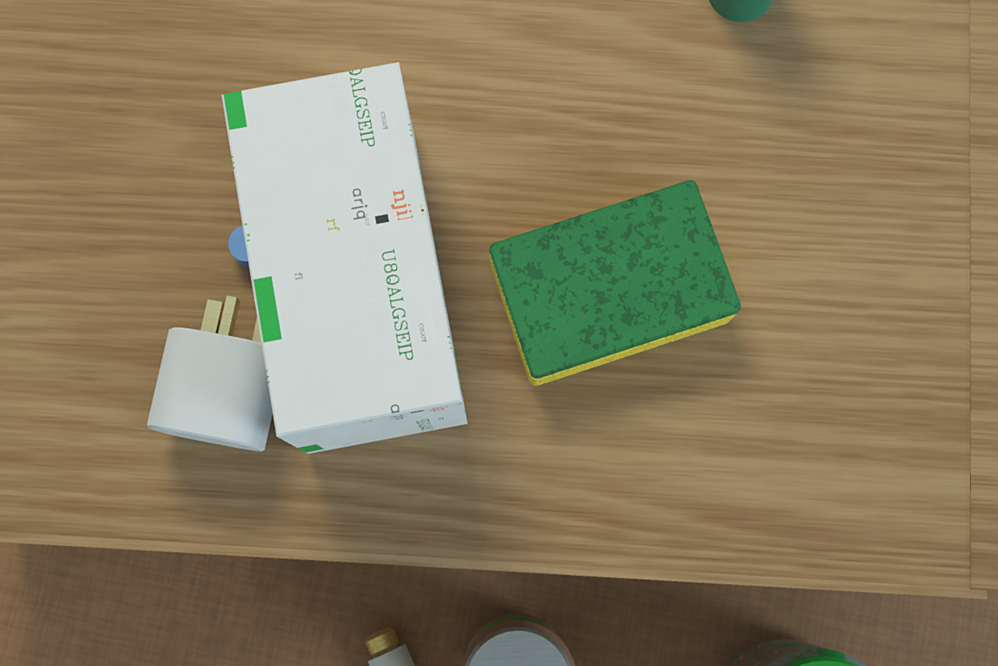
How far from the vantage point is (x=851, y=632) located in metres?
0.85

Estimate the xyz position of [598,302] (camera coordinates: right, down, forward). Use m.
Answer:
(0.040, -0.012, 0.546)

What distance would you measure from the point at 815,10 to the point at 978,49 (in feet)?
0.24

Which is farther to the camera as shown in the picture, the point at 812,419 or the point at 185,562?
the point at 185,562

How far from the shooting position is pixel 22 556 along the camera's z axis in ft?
2.81

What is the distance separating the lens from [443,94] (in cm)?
59.2

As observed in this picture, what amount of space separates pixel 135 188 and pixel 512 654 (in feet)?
1.05

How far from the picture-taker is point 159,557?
858 mm

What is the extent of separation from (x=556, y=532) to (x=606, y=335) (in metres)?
0.09

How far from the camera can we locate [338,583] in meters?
0.85

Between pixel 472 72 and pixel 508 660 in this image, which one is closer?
pixel 472 72

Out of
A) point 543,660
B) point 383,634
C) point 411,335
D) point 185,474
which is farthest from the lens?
point 383,634

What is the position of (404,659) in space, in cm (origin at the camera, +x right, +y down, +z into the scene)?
(-5.8, 20.0, 82.6)

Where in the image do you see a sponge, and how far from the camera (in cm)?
(614,282), 54.8 cm

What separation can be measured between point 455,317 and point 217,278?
10.4cm

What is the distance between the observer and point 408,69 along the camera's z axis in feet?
1.95

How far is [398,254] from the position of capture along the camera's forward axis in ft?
1.63

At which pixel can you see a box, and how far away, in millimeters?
(342, 260), 496 millimeters

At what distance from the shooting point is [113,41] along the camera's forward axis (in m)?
0.60
